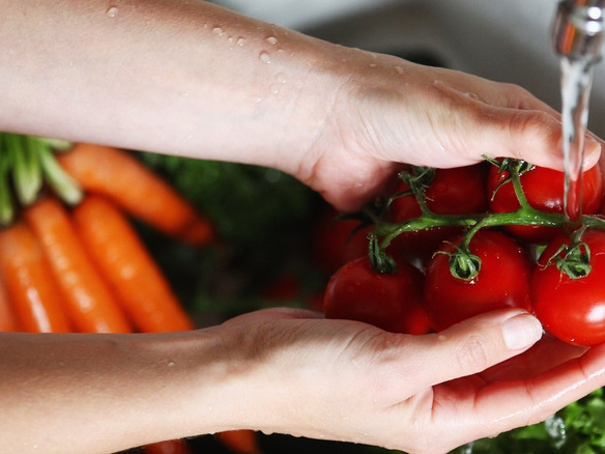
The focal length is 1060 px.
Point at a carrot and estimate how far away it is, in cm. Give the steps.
Pixel: (135, 191)
Edges: (70, 149), (211, 238)
Apparent size = sqrt((211 - 70)^2 + (238 - 149)^2) = 167 px
Actual size: about 12.2 cm
Distance from the camera = focal length * actual size / apparent size = 1060 * 12.2 / 167 = 77.4 cm
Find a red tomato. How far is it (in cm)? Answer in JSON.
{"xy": [592, 291], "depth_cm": 50.0}
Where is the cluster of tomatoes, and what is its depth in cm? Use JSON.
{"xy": [489, 258], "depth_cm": 52.2}
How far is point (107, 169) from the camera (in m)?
0.759
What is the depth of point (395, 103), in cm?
57.5
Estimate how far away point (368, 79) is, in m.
0.593
